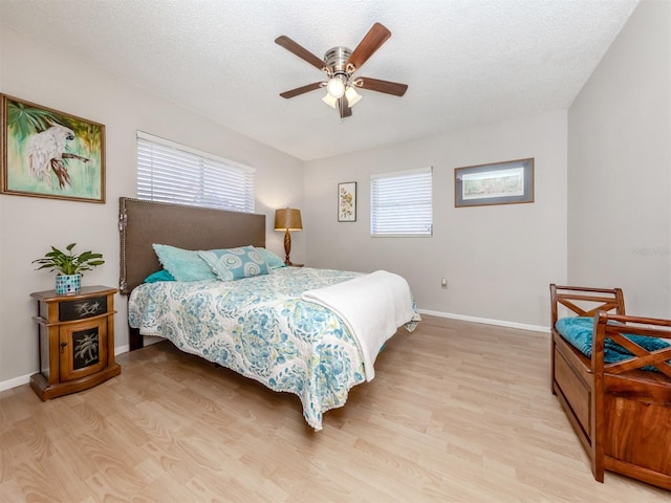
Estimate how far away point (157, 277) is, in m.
2.509
